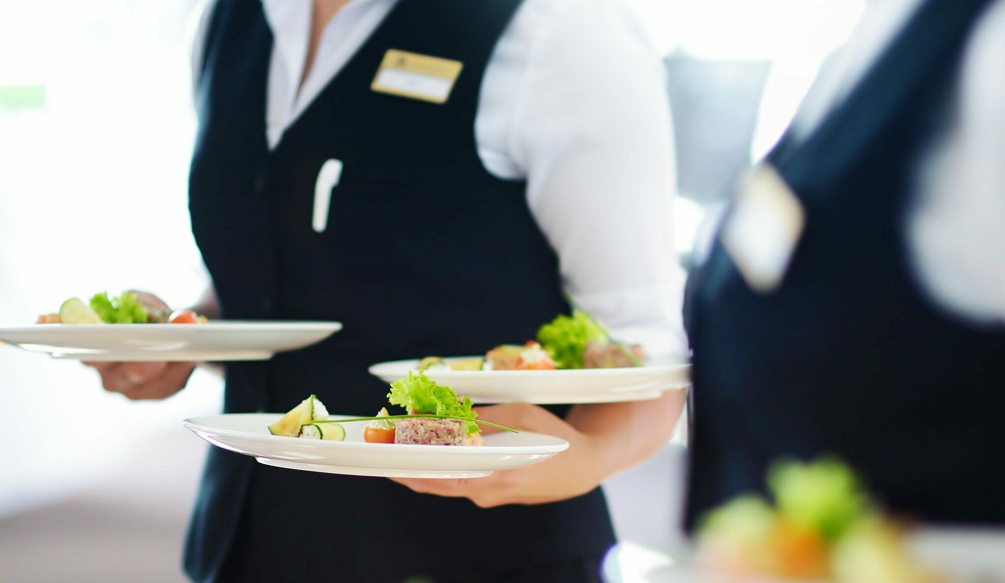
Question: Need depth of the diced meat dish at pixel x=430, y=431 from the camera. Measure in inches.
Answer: about 30.6 in

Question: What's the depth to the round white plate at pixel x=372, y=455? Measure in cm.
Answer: about 67.6 cm

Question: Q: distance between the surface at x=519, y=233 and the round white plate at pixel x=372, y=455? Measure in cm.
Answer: about 52.6 cm

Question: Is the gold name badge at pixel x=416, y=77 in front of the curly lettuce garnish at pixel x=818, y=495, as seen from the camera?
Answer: no

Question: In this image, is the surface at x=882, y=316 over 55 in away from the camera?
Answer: no

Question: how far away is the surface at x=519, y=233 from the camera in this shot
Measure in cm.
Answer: about 117.0 cm

